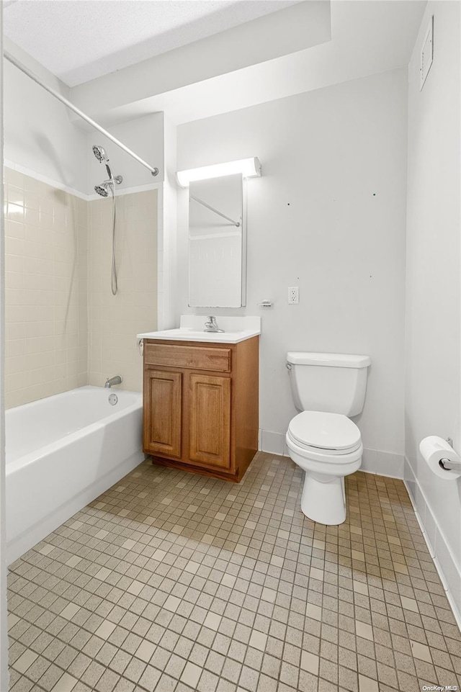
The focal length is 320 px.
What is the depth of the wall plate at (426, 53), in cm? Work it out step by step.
Opposite edges: (433, 16), (420, 90)
Actual span ≈ 34.8 cm
Apparent span = √((433 - 420)² + (90 - 16)²) = 75 px
Depth = focal length × actual span / apparent span = 320 × 34.8 / 75 = 148.5 cm
